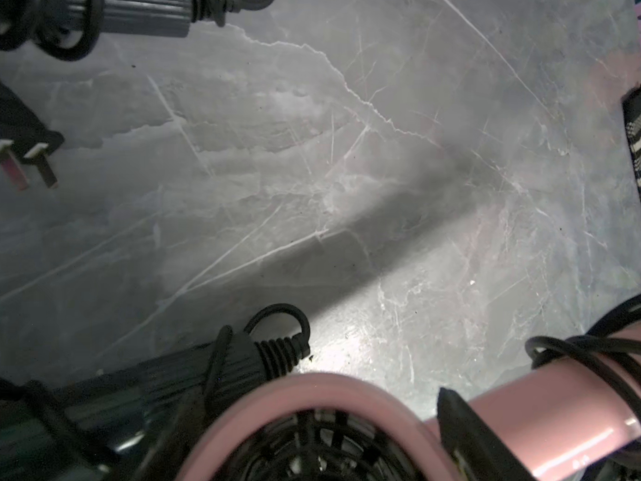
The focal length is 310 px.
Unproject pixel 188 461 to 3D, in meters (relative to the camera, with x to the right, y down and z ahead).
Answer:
(-0.030, 0.047, 0.072)

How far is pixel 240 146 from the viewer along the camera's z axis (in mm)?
166

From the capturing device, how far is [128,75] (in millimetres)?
142

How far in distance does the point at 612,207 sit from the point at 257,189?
0.451 meters

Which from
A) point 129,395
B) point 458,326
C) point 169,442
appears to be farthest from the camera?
point 458,326

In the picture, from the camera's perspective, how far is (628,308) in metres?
0.156

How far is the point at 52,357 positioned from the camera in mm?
131

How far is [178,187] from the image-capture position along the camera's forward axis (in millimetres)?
152

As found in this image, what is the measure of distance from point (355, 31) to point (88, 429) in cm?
23.2

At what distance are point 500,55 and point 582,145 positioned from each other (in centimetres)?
16.2

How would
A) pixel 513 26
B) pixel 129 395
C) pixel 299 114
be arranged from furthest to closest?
1. pixel 513 26
2. pixel 299 114
3. pixel 129 395

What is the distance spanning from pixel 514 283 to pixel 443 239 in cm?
10.0

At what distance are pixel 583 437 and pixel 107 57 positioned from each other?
238 millimetres

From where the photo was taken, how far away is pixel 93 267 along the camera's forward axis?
0.137 m

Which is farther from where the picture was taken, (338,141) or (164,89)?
(338,141)

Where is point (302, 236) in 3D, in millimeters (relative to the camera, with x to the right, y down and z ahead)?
(-11, -2, 183)

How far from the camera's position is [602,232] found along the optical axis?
0.365 m

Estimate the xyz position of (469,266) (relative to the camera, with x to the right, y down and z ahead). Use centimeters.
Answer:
(12.2, 1.9, 25.2)

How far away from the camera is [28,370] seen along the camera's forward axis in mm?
128

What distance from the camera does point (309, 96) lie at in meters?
0.184

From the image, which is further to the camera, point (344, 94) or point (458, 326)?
point (458, 326)

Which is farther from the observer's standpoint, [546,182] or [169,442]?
[546,182]

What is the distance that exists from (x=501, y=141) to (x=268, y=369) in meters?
0.269
